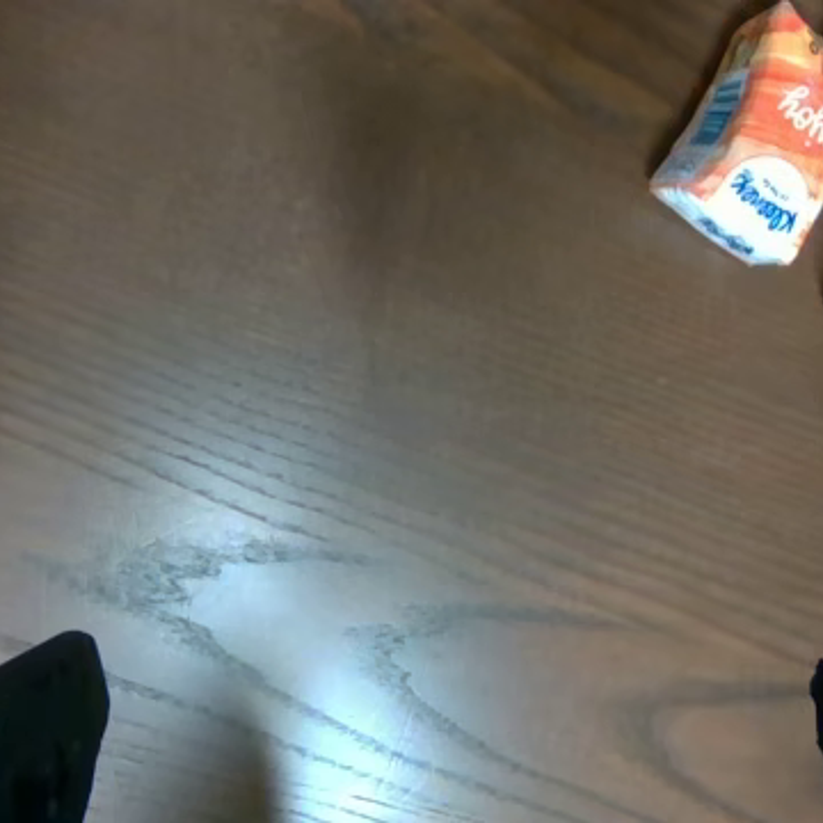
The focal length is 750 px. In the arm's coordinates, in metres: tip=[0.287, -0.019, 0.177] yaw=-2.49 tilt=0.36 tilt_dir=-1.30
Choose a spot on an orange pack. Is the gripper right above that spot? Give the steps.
Orange pack: at (746, 179)
Where the gripper would land: (379, 445)
Gap right in the image ≈ 0.119 m
Gap up in the image ≈ 0.094 m
Image right, in the arm's axes = (cos(yaw), sin(yaw)) = (cos(-2.49), sin(-2.49)) = (-0.795, -0.606)
Image up, in the arm's axes = (-sin(yaw), cos(yaw)) = (0.606, -0.795)
Move = gap right × image right + gap up × image up = 0.119 × (-0.795, -0.606) + 0.094 × (0.606, -0.795) = (-0.038, -0.147) m
Target = tip + move = (0.287, -0.019) + (-0.038, -0.147) = (0.249, -0.166) m
Distance to move = √((-0.038)² + (-0.147)²) = 0.152 m
Lined up (within 0.02 m)? 0.152 ≥ 0.02, so no
